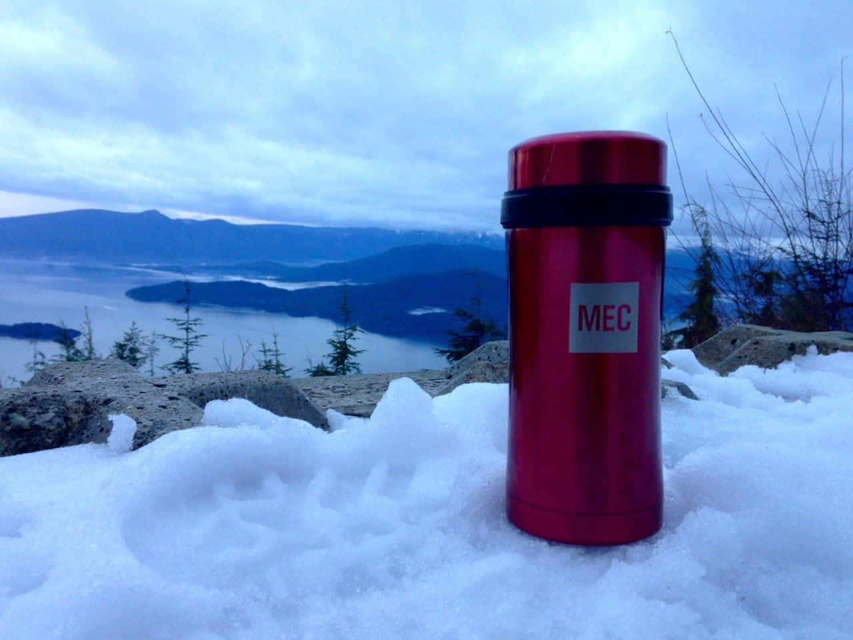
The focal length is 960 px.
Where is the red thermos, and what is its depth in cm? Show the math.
Location: (586, 333)
Opposite edges: (582, 541), (590, 131)
Apparent span = √((590 - 582)² + (541 - 131)²) = 410 px
Real span ≈ 19.2 cm
Distance = focal length × real span / apparent span = 960 × 19.2 / 410 = 45.0 cm
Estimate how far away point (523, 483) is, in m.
0.464
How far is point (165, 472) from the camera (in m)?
0.457
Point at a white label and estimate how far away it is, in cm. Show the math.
Location: (603, 317)
Opposite edges: (588, 353), (618, 283)
Apparent span = √((618 - 588)² + (353 - 283)²) = 76 px
Real span ≈ 3.5 cm
Distance = focal length × real span / apparent span = 960 × 3.5 / 76 = 44.2 cm
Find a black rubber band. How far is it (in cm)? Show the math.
Location: (588, 207)
Opposite edges: (501, 208), (672, 203)
Apparent span = √((672 - 501)² + (208 - 203)²) = 171 px
Real span ≈ 7.8 cm
Distance = focal length × real span / apparent span = 960 × 7.8 / 171 = 43.8 cm
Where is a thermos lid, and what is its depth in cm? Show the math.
Location: (588, 181)
Opposite edges: (509, 185), (664, 177)
Apparent span = √((664 - 509)² + (185 - 177)²) = 155 px
Real span ≈ 7.1 cm
Distance = focal length × real span / apparent span = 960 × 7.1 / 155 = 44.0 cm
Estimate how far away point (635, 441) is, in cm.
45.4
